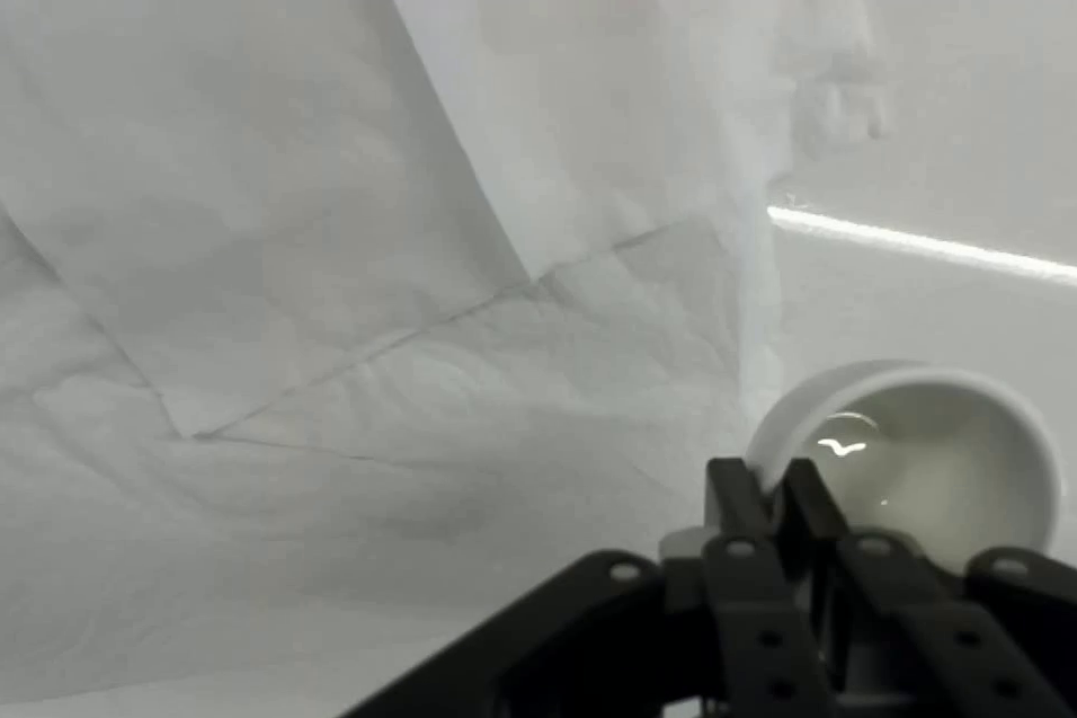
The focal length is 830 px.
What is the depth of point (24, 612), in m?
0.275
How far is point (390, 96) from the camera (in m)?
0.225
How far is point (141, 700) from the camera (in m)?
0.295
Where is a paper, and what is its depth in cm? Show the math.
Pixel: (212, 139)
Edges: (32, 241), (413, 54)
Apparent size = √((413 − 32)² + (241 − 54)²) = 424 px
Actual size ≈ 12.0 cm
Depth = focal length × actual size ÷ apparent size = 830 × 12.0 ÷ 424 = 23.5 cm
